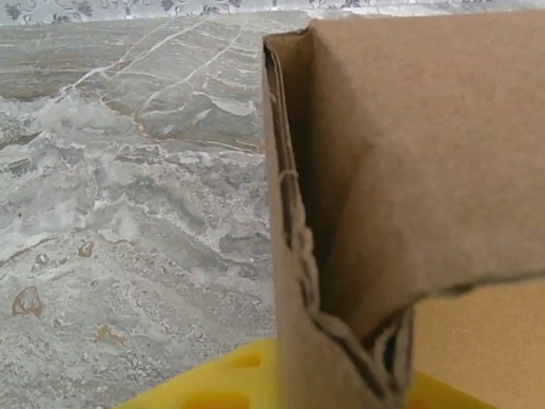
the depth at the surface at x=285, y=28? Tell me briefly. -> Seen from the camera, the surface at x=285, y=28 lies at a depth of 34.1 cm.
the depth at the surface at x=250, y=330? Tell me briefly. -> Seen from the camera, the surface at x=250, y=330 lies at a depth of 21.4 cm.
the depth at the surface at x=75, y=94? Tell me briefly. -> Seen from the camera, the surface at x=75, y=94 lies at a depth of 30.6 cm.
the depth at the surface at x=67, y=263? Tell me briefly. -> Seen from the camera, the surface at x=67, y=263 lies at a depth of 23.5 cm.
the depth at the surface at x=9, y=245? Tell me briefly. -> Seen from the camera, the surface at x=9, y=245 lies at a depth of 24.2 cm.
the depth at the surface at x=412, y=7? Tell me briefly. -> Seen from the camera, the surface at x=412, y=7 lies at a depth of 36.5 cm.
